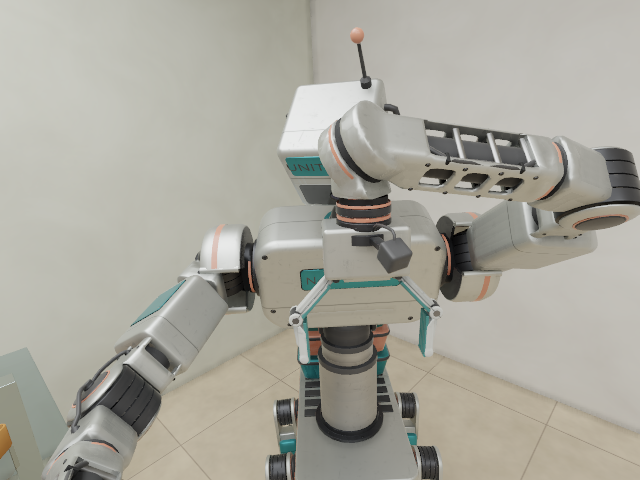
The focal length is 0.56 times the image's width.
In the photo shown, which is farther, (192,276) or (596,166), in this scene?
(192,276)

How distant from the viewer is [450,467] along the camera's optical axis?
151.7 cm

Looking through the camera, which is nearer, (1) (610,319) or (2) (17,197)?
(2) (17,197)

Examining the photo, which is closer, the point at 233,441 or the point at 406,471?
the point at 406,471

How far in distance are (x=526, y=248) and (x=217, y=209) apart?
1753 mm

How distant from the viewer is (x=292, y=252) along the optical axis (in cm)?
73.3

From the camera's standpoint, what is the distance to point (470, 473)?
1.487 m

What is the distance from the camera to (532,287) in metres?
1.796

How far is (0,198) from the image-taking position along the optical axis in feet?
4.589

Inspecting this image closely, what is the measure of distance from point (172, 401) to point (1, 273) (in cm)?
102.1

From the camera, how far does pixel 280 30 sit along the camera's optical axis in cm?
218.7

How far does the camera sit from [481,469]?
1.502m

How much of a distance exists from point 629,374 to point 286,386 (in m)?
1.619

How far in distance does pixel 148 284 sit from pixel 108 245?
0.281 metres

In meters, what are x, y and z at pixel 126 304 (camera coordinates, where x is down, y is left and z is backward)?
(0.317, 0.950, -1.802)

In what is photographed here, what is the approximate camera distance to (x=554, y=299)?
1.740 metres

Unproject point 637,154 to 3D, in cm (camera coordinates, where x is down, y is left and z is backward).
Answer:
(-33.0, -122.4, -141.5)

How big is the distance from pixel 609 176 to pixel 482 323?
174.5 centimetres

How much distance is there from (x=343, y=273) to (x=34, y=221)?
1600mm

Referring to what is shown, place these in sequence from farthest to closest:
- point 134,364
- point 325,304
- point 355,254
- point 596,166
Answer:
point 325,304 > point 134,364 > point 596,166 > point 355,254

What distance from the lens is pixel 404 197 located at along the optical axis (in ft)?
7.130

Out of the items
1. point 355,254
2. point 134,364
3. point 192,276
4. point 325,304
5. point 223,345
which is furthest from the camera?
point 223,345

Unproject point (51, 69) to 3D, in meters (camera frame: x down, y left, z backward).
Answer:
(-0.672, 1.058, -1.445)
